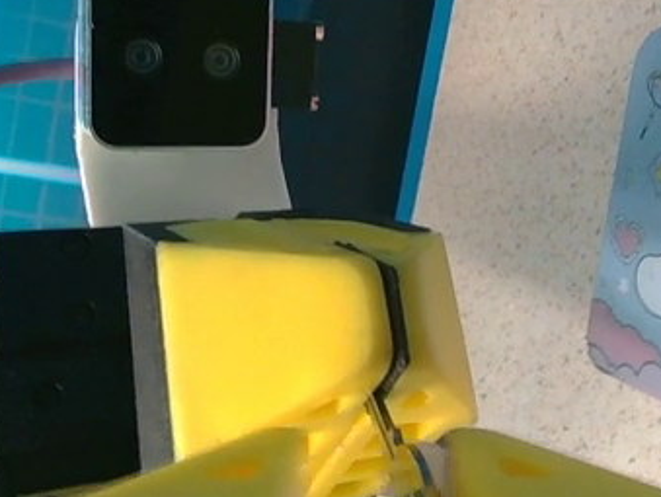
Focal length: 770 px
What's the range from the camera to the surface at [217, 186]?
188 millimeters

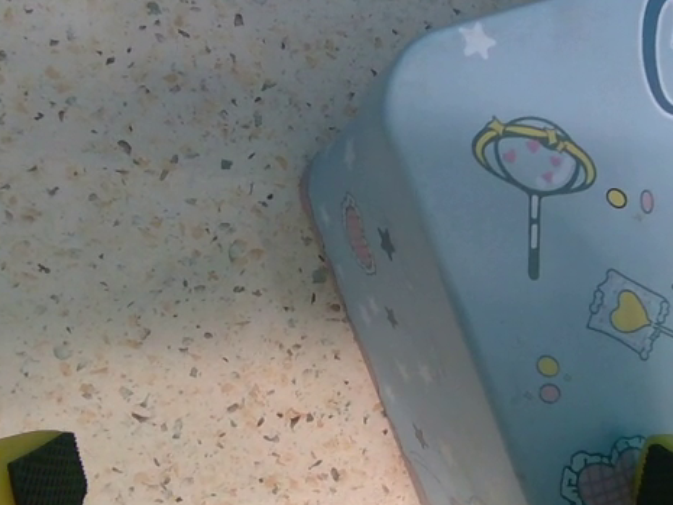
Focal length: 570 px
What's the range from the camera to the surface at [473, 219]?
86 millimeters

